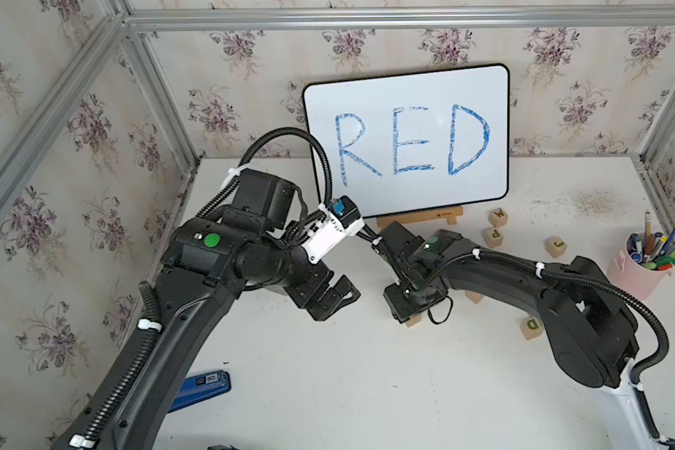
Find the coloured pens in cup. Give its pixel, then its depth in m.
(652, 251), 0.928 m
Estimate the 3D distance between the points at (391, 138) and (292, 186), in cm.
43.0
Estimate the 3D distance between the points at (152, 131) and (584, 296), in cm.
98.0
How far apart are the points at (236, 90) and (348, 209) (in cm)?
63.4
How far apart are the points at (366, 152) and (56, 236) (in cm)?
55.2
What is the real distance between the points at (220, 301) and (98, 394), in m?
0.120
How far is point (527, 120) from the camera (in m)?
1.184
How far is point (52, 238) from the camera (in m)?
0.792
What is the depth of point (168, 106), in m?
1.100
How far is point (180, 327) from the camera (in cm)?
43.5
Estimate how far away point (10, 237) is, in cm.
70.5
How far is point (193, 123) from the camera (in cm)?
116.8
